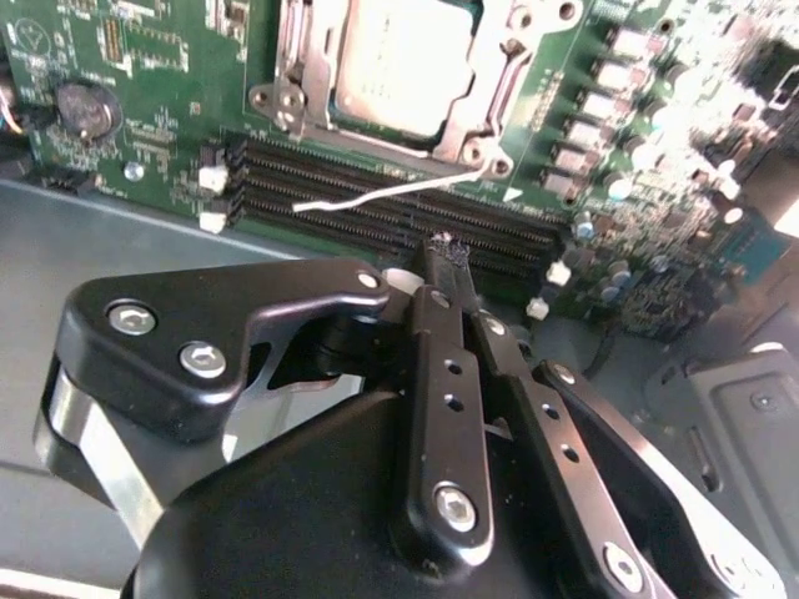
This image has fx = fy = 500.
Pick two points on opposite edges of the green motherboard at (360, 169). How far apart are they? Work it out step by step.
True size ≈ 27.9 cm
Opposite edges: (64, 169), (753, 169)
Size in the image = 753 - 64 = 689 px
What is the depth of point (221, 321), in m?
0.080
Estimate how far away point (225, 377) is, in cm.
7.1
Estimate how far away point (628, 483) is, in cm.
9.5
